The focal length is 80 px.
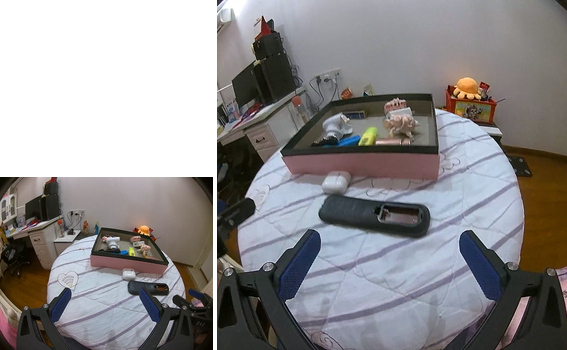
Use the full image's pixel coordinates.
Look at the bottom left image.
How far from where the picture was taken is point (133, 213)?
98.2 centimetres

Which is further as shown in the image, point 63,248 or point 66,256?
point 63,248

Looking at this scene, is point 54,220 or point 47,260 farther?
point 47,260

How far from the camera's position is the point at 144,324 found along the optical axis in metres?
0.139

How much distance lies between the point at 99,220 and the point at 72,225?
440 millimetres

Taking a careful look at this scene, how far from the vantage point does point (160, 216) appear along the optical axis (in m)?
0.927

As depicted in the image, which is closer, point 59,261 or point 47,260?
point 59,261

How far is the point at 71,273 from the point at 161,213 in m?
1.483

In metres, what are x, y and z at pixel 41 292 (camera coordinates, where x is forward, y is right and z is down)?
(0.824, -0.859, 0.378)

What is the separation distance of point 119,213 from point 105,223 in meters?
0.276

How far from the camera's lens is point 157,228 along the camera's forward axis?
3.542 feet

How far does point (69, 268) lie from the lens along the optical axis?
24.9 centimetres

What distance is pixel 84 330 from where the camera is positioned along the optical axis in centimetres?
12.6

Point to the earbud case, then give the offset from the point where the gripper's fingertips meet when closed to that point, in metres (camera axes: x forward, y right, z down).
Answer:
(128, 273), offset (0.108, 0.073, -0.007)

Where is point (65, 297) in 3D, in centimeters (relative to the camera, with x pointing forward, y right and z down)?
(8.9, -4.9, 4.2)

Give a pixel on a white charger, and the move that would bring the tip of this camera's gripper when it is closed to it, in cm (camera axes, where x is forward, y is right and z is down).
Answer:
(138, 243), offset (22.3, 16.0, -13.2)

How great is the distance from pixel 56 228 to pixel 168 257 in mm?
1244

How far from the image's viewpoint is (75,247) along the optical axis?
13.29 inches

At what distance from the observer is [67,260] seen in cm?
27.8
